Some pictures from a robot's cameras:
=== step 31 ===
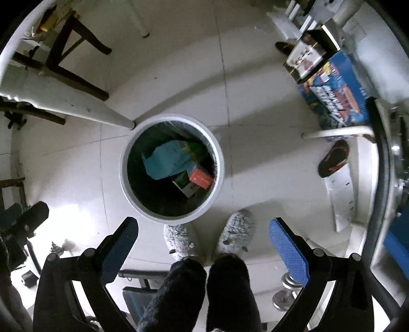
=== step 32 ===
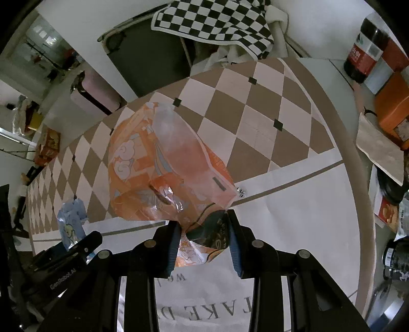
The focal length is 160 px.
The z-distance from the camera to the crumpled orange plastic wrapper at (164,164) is 8.7 centimeters.
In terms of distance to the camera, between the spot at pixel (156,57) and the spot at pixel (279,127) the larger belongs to the spot at pixel (156,57).
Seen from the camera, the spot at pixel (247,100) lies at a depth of 17.7 centimeters.
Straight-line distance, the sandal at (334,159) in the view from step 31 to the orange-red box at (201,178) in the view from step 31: 59.7 centimeters.
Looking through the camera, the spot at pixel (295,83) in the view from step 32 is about 17.2 centimeters away.
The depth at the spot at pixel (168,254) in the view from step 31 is 60.5 centimeters.
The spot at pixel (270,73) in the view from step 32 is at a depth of 18.3 centimeters.
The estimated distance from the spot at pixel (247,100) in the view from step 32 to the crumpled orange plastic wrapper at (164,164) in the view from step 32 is 14.6 centimeters.
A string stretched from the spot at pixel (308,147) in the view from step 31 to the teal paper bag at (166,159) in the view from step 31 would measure 55.0 centimeters.
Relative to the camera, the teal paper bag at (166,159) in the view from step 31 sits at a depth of 40.8 centimeters.
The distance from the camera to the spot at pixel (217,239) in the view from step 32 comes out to 10.2 centimeters.
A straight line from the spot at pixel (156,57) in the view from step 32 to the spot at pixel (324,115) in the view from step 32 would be 69.0 centimeters long.
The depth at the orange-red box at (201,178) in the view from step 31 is 36.4 centimeters.
